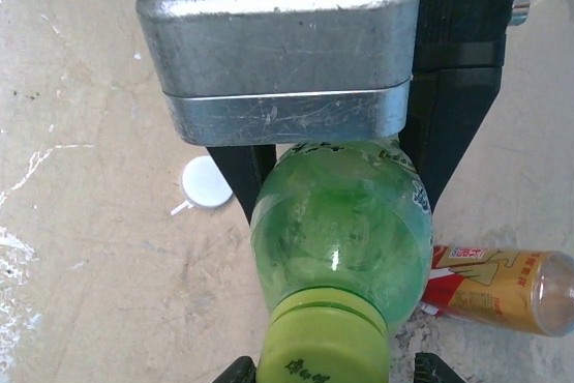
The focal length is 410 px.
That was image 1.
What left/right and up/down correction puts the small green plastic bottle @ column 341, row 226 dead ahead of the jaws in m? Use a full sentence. Lining the jaws up with the small green plastic bottle @ column 341, row 226 requires a translation of 0.001 meters to the right and 0.026 meters up.
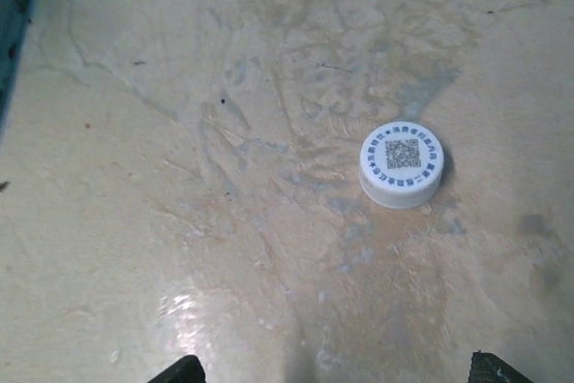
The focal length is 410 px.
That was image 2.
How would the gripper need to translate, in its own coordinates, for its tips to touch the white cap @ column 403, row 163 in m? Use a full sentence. The end effector reaches the white cap @ column 403, row 163 with its fingertips after moving 0.023 meters to the right, 0.031 meters up and 0.066 meters forward.
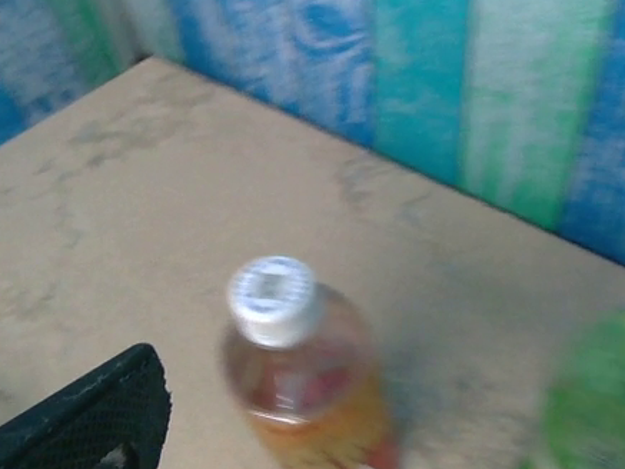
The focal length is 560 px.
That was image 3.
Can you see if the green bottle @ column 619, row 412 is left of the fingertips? No.
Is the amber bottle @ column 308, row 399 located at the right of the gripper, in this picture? No.
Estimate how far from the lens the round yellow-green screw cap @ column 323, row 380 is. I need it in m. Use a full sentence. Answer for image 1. From where the picture was taken, the round yellow-green screw cap @ column 323, row 380 is about 0.087 meters away.
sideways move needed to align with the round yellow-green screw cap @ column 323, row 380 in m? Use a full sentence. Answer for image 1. The lateral move that lines the hand up with the round yellow-green screw cap @ column 323, row 380 is 0.003 meters to the left.
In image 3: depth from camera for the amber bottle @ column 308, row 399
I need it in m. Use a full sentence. Relative to the camera, the amber bottle @ column 308, row 399 sits at a depth of 0.223 meters.
